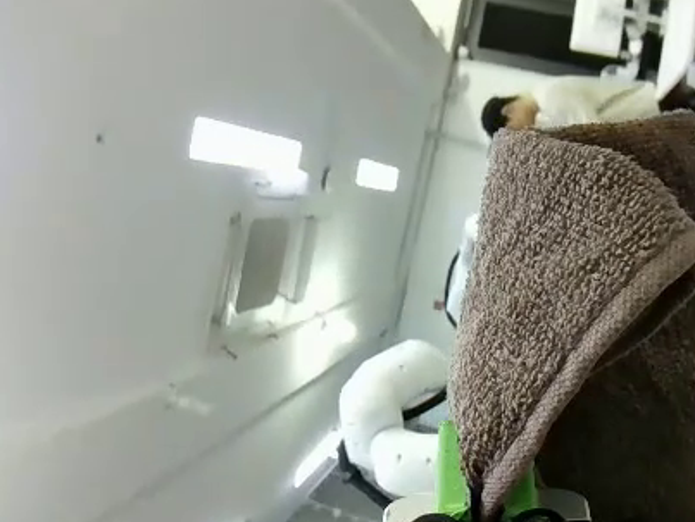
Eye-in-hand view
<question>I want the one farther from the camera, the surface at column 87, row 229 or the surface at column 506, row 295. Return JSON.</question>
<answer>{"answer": "surface at column 87, row 229"}</answer>
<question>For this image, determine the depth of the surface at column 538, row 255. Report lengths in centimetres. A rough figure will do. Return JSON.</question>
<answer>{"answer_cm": 12}</answer>
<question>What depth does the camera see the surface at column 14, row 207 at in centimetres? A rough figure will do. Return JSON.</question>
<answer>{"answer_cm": 174}</answer>
